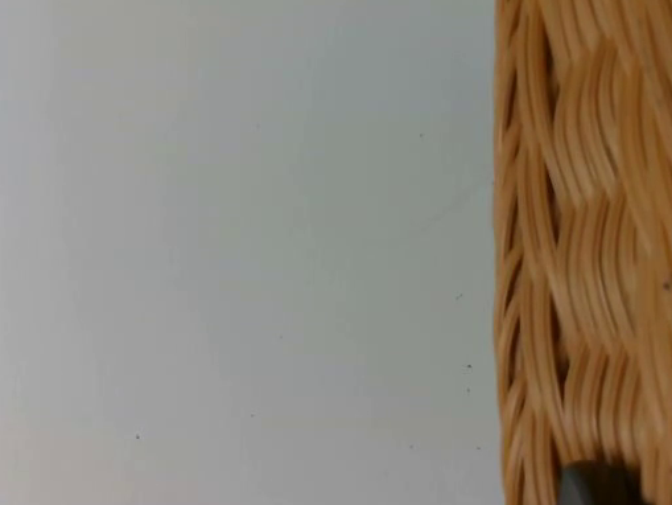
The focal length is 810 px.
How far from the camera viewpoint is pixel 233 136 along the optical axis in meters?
0.28

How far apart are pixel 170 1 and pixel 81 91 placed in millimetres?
44

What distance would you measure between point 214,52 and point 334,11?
4.6 centimetres

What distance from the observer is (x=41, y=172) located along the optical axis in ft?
0.87

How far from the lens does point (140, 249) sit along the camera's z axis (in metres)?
0.27

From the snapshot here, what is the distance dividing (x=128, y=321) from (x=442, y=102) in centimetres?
13.5

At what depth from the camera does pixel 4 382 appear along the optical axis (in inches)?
10.07

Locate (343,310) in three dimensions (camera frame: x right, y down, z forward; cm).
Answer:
(0.3, 2.0, 28.1)

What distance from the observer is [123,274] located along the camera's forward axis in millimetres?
267

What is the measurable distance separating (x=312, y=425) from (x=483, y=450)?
63 millimetres

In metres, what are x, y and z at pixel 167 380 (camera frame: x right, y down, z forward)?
(-0.056, 0.042, 0.266)

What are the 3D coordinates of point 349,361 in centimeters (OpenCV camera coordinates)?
(0.5, 3.8, 27.9)

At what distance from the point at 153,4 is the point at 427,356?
15.3 cm

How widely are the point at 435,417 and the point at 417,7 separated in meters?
0.15

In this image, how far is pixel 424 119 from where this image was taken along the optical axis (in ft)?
0.97

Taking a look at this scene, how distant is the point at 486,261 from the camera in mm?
294

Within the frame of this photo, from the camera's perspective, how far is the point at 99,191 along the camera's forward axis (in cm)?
26.9

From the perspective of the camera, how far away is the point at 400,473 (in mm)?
278
